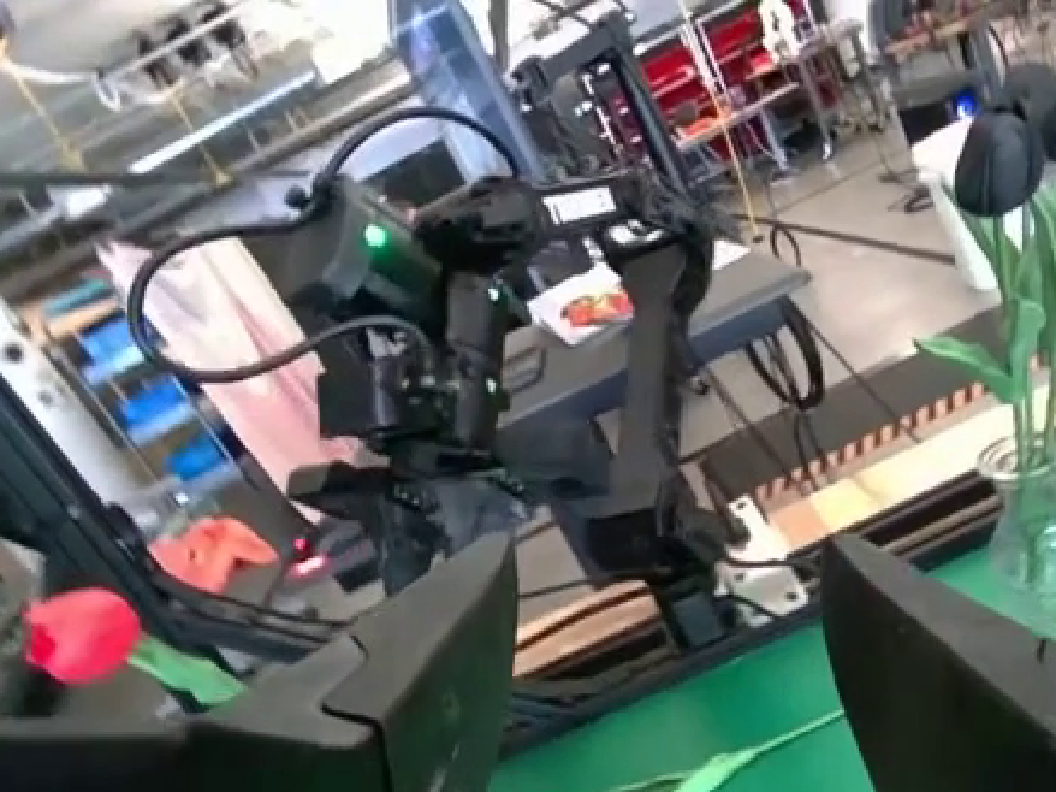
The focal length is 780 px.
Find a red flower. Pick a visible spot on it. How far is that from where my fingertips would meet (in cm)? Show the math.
Where the fingertips would meet: pixel (674, 571), depth ≈ 10.9 cm
Red flower: pixel (85, 622), depth ≈ 37.9 cm
Forward = object depth − fingertip depth = 37.9 − 10.9 = 27.0 cm
Right of the fingertips ≈ -26.4 cm
Down from the fingertips ≈ 7.2 cm
Distance = √(forward² + right² + down²) = √(27.0² + (-26.4)² + 7.2²) = 38.4 cm
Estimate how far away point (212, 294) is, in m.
3.422
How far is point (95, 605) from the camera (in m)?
0.386
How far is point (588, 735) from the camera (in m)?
0.603
